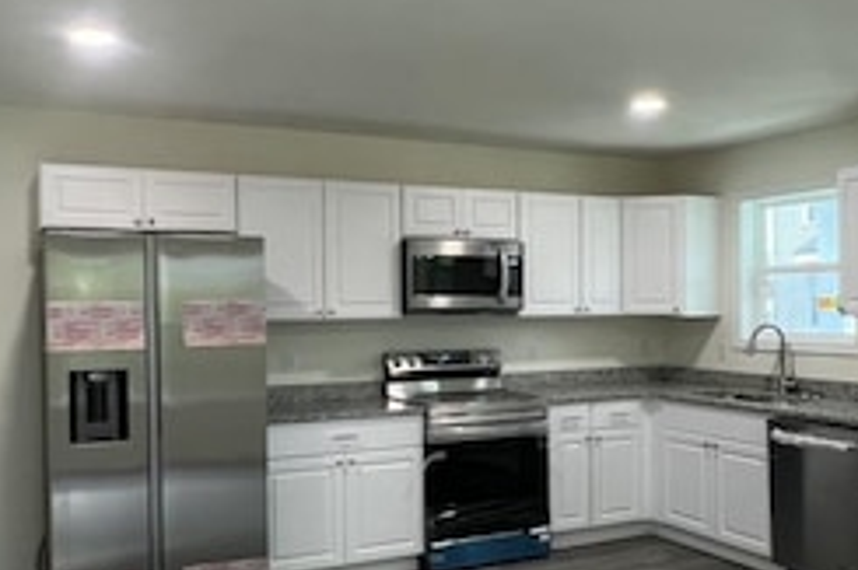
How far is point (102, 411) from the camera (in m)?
4.430
